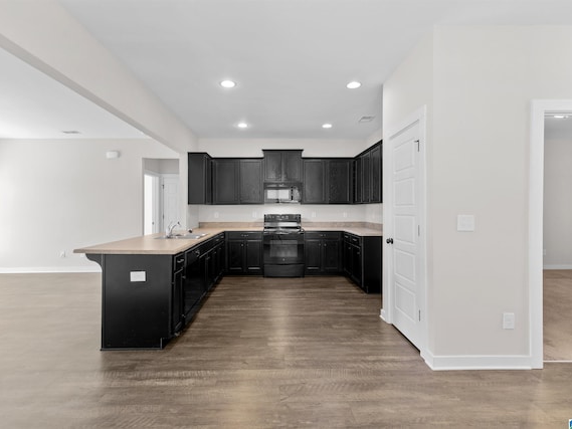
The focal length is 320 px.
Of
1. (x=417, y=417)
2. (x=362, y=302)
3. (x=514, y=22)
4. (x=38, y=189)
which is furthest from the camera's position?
(x=38, y=189)

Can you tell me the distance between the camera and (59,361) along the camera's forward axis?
2613 mm

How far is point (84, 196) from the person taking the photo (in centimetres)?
630

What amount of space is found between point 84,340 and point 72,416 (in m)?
1.32

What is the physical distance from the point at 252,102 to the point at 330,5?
7.15 ft

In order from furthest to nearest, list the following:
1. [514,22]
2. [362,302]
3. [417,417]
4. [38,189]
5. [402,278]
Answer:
[38,189], [362,302], [402,278], [514,22], [417,417]

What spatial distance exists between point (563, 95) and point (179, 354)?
3.77 m

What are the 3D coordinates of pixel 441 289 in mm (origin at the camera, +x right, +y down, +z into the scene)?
(1227, 595, 2593)

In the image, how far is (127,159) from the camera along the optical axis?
20.9 feet

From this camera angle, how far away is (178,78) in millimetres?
3469

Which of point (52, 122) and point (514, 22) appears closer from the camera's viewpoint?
point (514, 22)

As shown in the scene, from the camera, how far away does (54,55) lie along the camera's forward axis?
2113 millimetres

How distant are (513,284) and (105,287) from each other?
341 centimetres

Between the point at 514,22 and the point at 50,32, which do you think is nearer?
the point at 50,32

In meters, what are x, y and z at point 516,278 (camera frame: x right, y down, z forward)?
(1.79, 0.50, 2.58)

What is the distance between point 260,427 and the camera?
6.07 ft

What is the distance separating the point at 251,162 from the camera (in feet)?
20.6

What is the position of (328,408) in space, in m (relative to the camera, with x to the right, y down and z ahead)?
(0.26, 1.22, 2.04)

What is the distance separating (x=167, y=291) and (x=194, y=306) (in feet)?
2.99

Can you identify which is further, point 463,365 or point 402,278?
point 402,278

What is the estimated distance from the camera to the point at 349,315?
3810 millimetres

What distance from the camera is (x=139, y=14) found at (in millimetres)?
2304

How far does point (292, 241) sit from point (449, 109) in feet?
12.2
